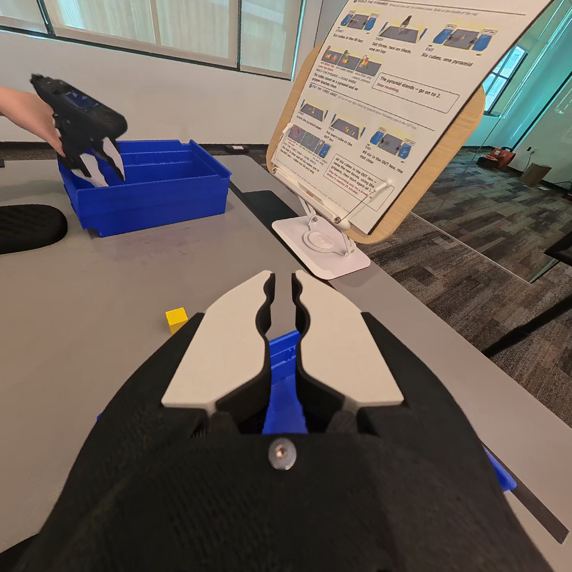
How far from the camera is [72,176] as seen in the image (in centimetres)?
51.1

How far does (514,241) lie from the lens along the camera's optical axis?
266.0 centimetres

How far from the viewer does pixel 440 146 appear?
1.019 ft

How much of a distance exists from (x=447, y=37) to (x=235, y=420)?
477mm

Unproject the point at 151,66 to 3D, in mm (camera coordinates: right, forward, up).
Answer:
(-1222, 2181, 1994)

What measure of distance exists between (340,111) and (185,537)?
50.2 cm

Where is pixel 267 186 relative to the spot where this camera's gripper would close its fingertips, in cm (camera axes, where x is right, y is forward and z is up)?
(-5.9, 61.2, 30.8)

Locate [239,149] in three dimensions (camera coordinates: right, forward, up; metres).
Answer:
(-0.573, 2.967, 1.693)

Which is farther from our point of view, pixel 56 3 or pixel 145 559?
pixel 56 3

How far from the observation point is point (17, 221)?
424 millimetres

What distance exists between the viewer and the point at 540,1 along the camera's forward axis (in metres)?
0.257

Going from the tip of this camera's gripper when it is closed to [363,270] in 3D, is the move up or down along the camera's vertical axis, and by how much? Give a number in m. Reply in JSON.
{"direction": "up", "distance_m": 0.030}

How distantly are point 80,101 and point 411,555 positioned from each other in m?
0.591

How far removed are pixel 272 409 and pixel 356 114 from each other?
1.496 ft

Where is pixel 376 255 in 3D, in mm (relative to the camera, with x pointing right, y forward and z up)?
(723, 1924, 242)

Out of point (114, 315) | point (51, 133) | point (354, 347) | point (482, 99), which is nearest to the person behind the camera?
point (354, 347)

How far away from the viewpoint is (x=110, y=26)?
194.1 centimetres

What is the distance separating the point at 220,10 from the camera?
2.238 metres

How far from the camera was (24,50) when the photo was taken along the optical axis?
175.3 cm

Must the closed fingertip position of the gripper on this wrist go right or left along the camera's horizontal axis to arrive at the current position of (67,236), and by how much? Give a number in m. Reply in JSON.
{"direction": "left", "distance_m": 0.408}

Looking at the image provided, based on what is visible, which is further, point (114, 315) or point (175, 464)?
point (114, 315)

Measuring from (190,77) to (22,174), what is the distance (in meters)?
2.594

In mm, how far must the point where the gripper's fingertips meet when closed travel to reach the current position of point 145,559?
120

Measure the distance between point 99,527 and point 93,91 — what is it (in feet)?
10.242

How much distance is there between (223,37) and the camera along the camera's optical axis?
2367 mm

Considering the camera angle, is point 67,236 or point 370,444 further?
point 67,236

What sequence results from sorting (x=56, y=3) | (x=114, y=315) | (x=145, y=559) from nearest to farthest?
(x=145, y=559), (x=114, y=315), (x=56, y=3)
